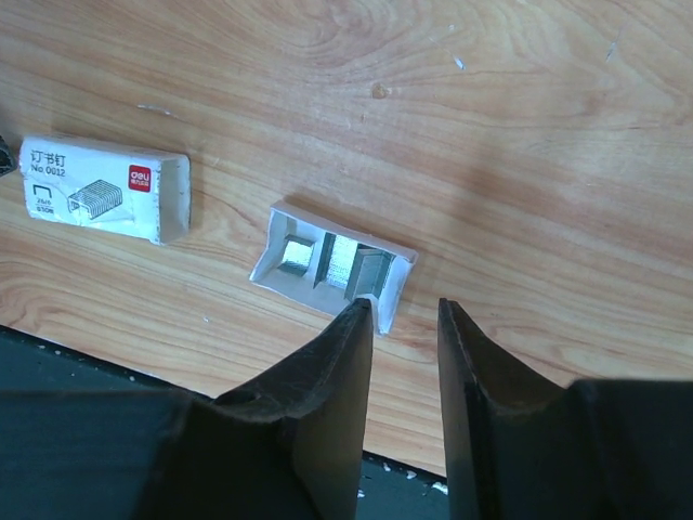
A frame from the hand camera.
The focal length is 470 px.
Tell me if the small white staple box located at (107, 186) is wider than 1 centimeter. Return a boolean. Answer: true
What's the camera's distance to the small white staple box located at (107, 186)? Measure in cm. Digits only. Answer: 16.1
